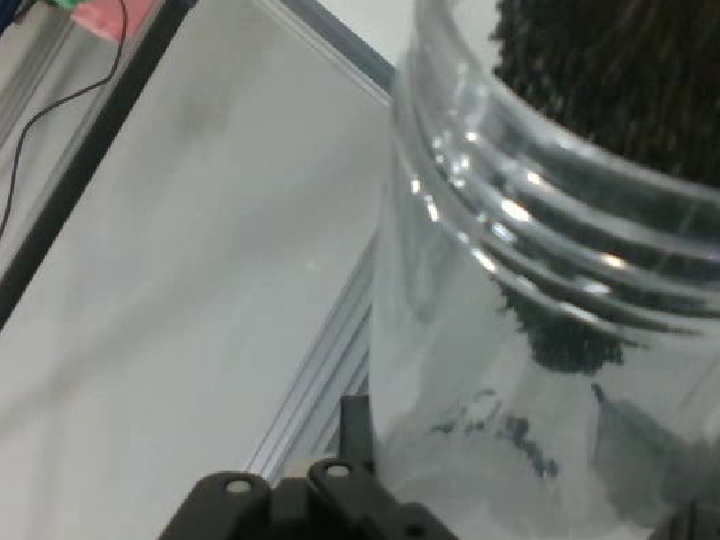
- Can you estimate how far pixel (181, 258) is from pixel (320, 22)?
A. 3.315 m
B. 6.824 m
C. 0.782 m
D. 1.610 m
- C
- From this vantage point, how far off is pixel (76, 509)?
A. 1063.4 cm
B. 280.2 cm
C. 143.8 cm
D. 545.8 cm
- C
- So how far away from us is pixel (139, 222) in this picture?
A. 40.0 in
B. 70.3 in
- B
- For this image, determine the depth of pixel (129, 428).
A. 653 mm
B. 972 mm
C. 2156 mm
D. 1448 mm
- D
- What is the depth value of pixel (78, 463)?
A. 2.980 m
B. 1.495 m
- B
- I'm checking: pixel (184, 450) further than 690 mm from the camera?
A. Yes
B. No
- A
